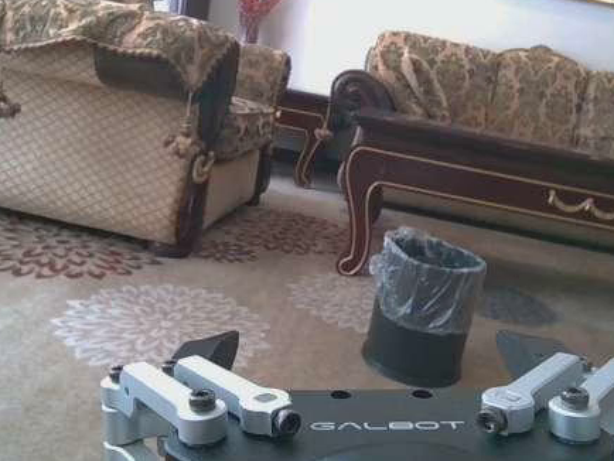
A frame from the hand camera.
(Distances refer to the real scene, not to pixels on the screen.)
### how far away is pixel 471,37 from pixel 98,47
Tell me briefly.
I'd say 2.75 metres.

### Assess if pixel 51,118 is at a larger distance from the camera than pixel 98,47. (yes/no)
yes

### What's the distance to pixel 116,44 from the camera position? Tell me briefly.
Its depth is about 1.35 metres.

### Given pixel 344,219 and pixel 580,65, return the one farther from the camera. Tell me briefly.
pixel 580,65

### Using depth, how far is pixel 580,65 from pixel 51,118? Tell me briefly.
It's about 2.94 metres.

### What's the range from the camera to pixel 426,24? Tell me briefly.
Looks like 3.50 metres.

